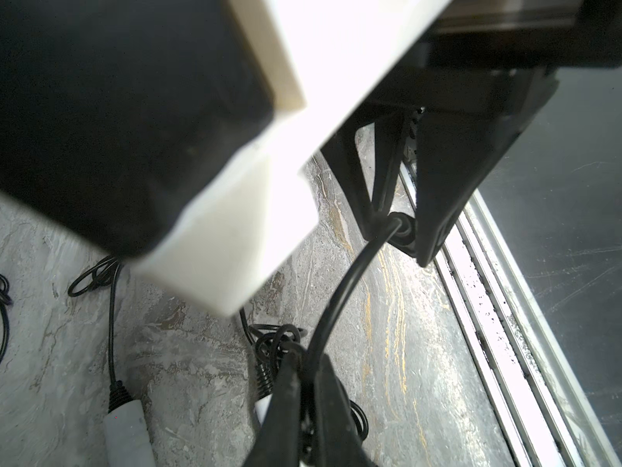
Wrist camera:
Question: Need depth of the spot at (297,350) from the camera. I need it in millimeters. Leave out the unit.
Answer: 302

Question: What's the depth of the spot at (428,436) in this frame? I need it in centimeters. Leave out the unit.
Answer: 27.2

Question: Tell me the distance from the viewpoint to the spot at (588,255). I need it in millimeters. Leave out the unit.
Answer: 309

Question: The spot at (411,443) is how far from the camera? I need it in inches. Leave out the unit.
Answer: 10.7

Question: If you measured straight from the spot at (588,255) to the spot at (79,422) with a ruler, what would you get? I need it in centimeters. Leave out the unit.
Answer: 60.7

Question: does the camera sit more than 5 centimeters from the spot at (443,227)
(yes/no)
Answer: yes

